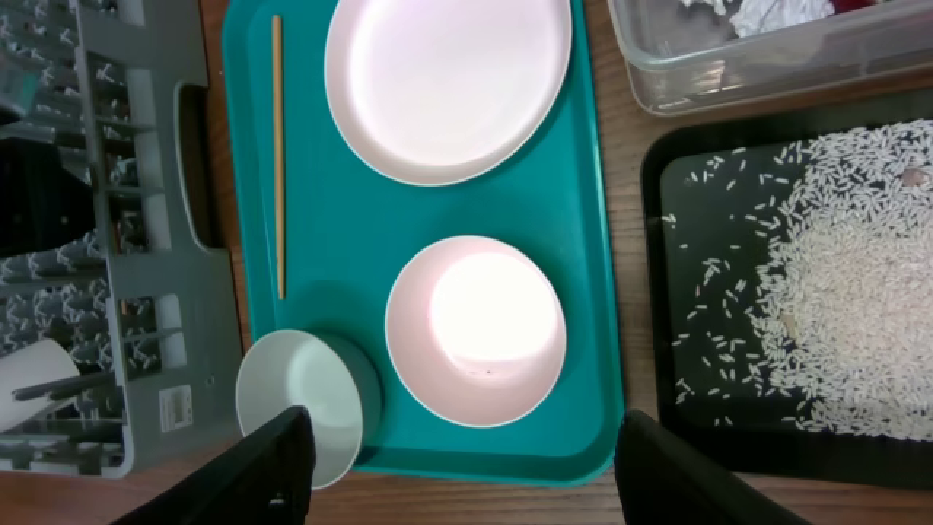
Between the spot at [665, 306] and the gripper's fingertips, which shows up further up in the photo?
the spot at [665, 306]
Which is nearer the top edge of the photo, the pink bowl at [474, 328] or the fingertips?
the pink bowl at [474, 328]
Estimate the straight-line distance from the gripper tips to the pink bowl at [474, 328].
241mm
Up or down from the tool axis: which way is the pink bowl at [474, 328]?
down
